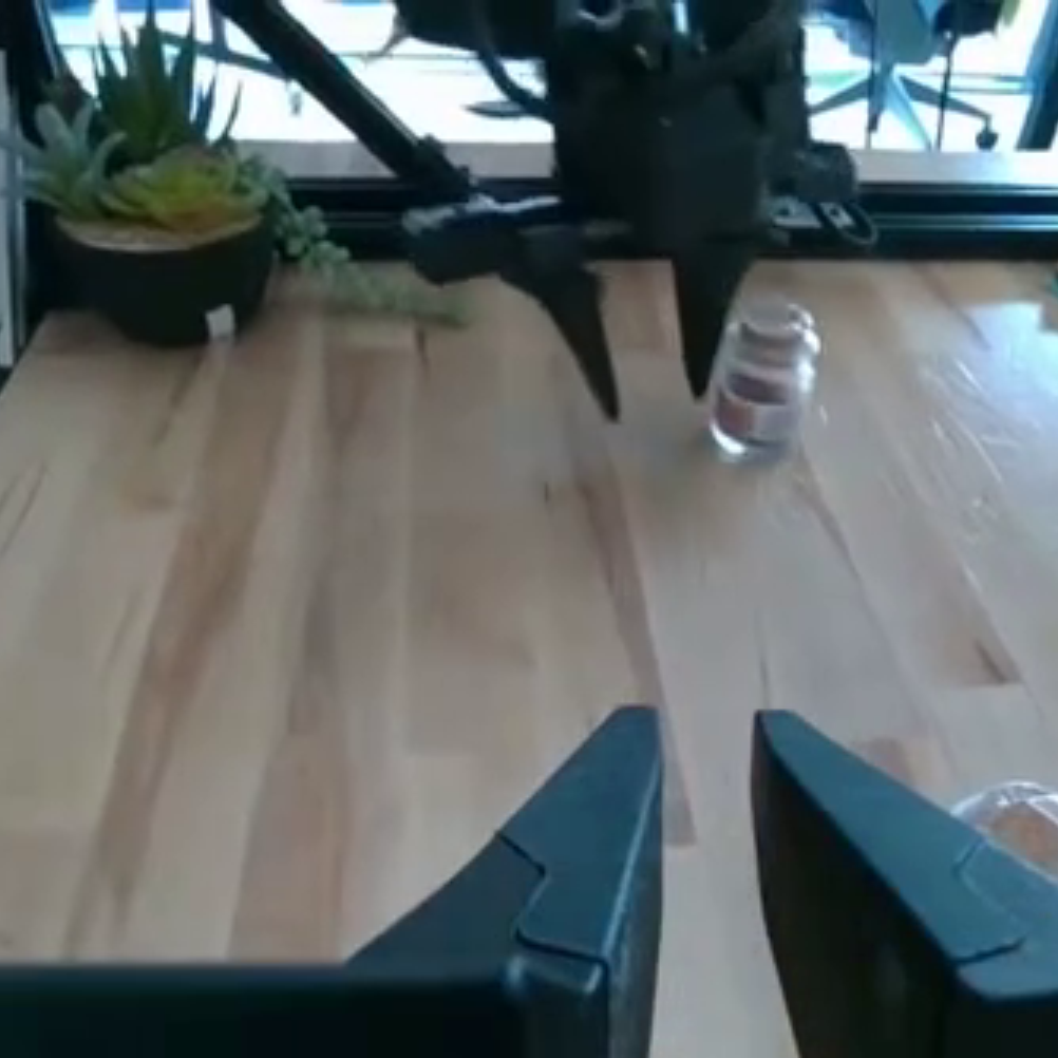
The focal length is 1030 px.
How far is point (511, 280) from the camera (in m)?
0.388
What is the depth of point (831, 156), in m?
0.420
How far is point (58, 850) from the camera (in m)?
0.296
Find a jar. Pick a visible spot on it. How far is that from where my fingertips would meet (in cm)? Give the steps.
Where the fingertips would meet: pixel (714, 752), depth ≈ 10.9 cm
Jar: pixel (761, 381), depth ≈ 43.9 cm
Forward = object depth - fingertip depth = 43.9 - 10.9 = 33.0 cm
Right of the fingertips ≈ 5.2 cm
Down from the fingertips ≈ -10.2 cm
Distance = sqrt(forward^2 + right^2 + down^2) = sqrt(33.0^2 + 5.2^2 + (-10.2)^2) = 34.9 cm
